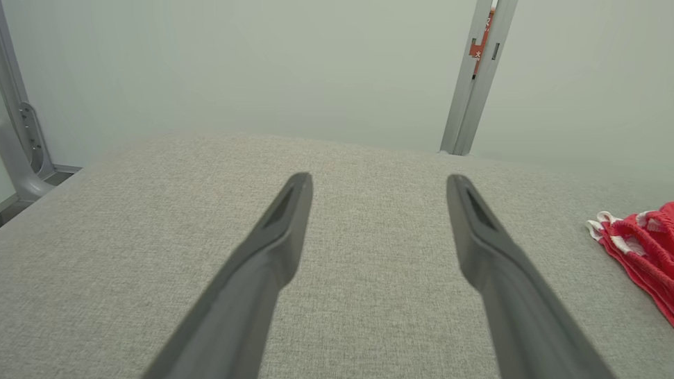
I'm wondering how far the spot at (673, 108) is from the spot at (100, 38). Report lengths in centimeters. 128.3 cm
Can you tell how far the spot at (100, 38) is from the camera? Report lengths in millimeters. 725 mm
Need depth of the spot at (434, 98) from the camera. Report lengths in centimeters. 73.3 cm
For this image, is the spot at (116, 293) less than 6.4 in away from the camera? no
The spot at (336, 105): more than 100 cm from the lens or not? no
